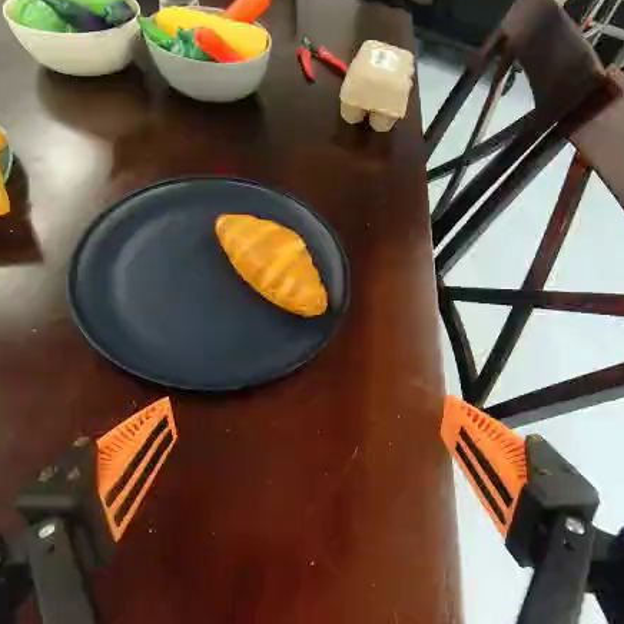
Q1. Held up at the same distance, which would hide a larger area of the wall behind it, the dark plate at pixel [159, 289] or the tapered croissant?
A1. the dark plate

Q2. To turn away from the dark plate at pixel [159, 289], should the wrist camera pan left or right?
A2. right

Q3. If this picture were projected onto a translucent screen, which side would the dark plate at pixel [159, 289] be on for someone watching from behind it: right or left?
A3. right

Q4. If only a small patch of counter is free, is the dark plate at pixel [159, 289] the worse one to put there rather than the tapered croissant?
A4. yes

